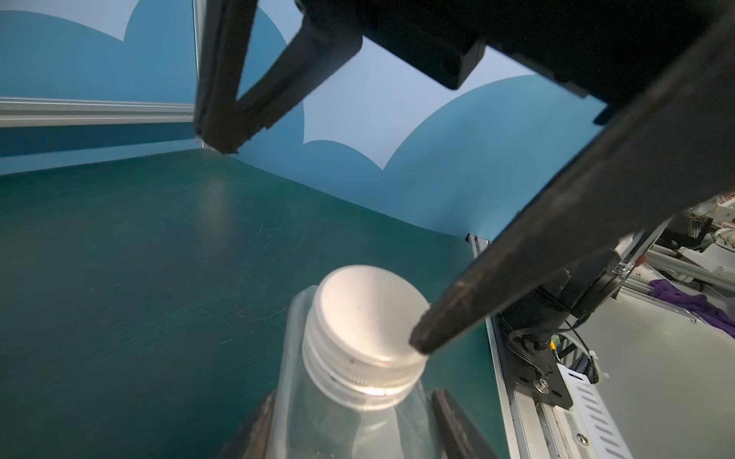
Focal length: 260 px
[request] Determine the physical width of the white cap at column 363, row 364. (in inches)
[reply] 1.2in
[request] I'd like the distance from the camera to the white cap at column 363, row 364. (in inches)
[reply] 2.6in
